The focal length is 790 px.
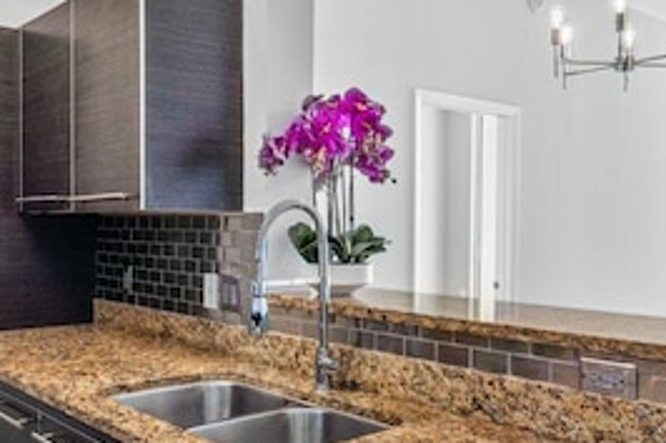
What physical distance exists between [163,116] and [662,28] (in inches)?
216

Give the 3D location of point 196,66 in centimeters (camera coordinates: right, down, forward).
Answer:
(-42, -48, 245)

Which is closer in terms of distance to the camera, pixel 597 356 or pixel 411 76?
pixel 597 356

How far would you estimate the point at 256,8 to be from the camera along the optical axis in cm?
249

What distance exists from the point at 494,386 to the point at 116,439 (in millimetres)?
815

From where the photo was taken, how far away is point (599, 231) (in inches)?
227

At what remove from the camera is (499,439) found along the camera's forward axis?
1562 mm

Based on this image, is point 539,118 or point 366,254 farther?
point 539,118

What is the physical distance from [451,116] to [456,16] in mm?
624

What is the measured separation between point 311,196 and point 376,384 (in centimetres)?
78

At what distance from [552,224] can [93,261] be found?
10.4ft

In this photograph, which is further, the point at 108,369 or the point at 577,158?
the point at 577,158

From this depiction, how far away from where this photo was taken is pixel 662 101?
21.3 ft

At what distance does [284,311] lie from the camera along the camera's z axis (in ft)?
7.69

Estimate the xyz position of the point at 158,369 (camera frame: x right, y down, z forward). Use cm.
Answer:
(-52, 44, 232)

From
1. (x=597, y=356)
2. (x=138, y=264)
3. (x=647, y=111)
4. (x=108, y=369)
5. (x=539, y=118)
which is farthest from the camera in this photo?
(x=647, y=111)

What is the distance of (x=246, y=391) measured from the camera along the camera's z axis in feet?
7.14

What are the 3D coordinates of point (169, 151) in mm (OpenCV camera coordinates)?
(-493, -209, 2370)

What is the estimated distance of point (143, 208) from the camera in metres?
2.35

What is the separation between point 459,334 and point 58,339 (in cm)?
169

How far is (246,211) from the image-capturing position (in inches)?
99.0

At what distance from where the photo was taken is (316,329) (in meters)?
2.23

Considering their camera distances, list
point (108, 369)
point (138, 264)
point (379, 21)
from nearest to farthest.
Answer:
point (108, 369)
point (138, 264)
point (379, 21)
